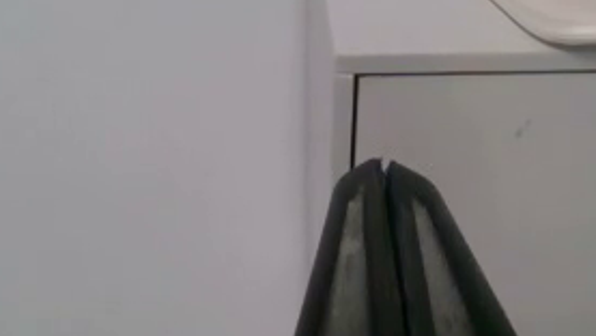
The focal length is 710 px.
| farther of the spot at pixel (222, 235) and the spot at pixel (377, 61) | the spot at pixel (222, 235) |
| Euclidean the spot at pixel (222, 235)–the spot at pixel (377, 61) | 411 mm |
| the spot at pixel (26, 306) range from camera | 710 mm |
